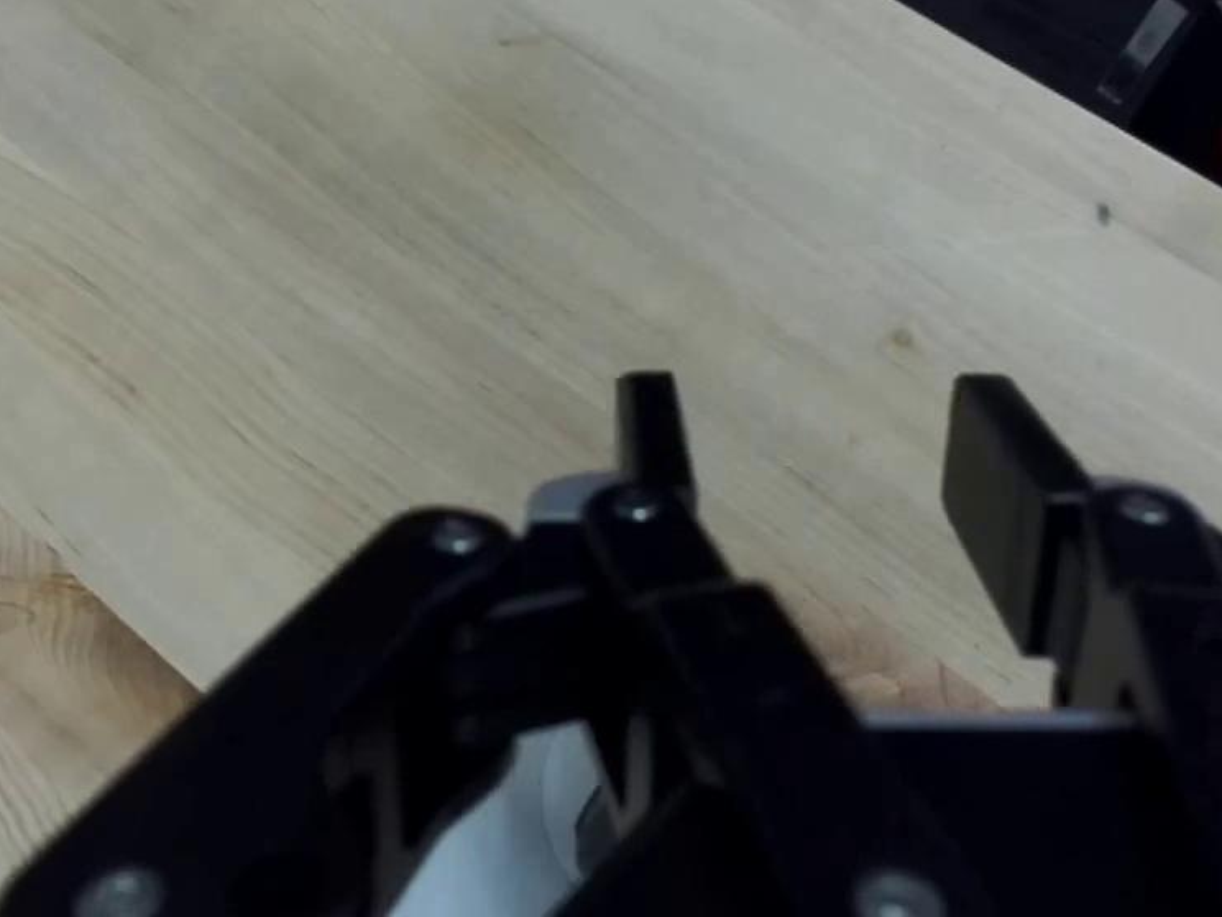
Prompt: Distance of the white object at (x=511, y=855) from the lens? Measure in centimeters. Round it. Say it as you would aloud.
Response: Twenty-eight centimetres

